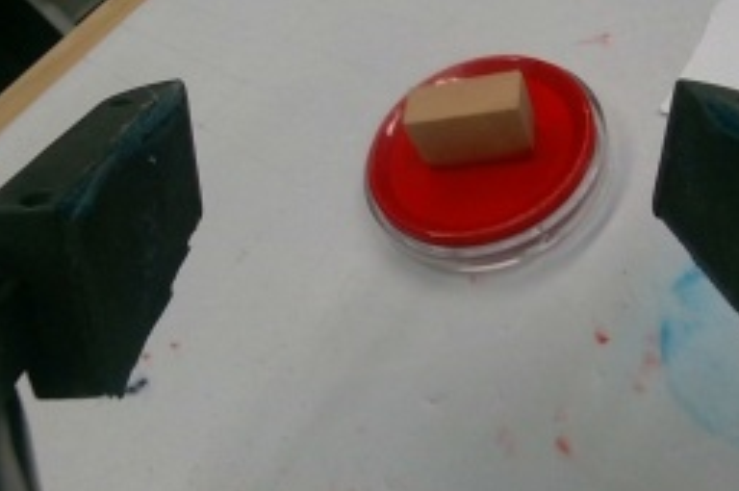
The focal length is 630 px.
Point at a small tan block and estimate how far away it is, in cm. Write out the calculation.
Position in the image: (471, 116)
Edge pixels: (462, 80), (473, 160)
Apparent size = √((473 - 462)² + (160 - 80)²) = 81 px
Actual size ≈ 2.5 cm
Distance from the camera = focal length · actual size / apparent size = 630 · 2.5 / 81 = 19.4 cm
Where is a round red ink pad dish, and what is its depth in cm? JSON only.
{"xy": [564, 171], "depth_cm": 18.3}
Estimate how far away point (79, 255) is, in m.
0.070
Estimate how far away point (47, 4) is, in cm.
151.6
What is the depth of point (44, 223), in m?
0.068
